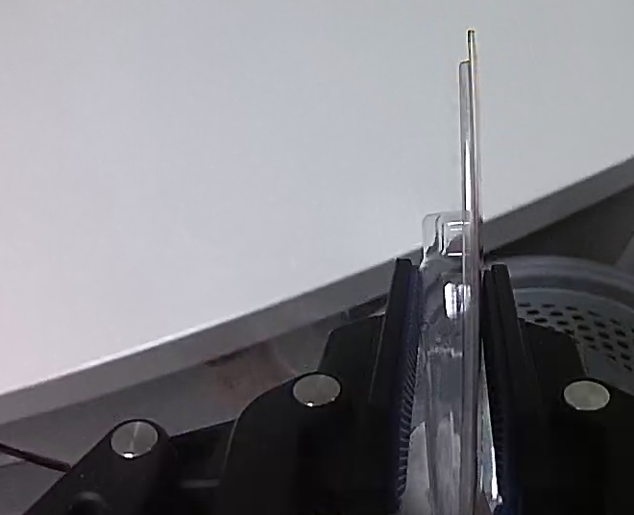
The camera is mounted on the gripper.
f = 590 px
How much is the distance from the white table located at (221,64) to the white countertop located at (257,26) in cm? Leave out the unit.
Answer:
3.5
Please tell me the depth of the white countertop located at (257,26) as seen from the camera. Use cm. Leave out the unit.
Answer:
33.1
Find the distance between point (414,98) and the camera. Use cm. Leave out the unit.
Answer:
29.1
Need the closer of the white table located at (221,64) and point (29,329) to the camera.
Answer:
point (29,329)
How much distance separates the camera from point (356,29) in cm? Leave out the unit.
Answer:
31.8
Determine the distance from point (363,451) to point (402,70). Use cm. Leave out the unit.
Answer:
25.7
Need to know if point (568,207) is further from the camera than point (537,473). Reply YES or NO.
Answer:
YES.
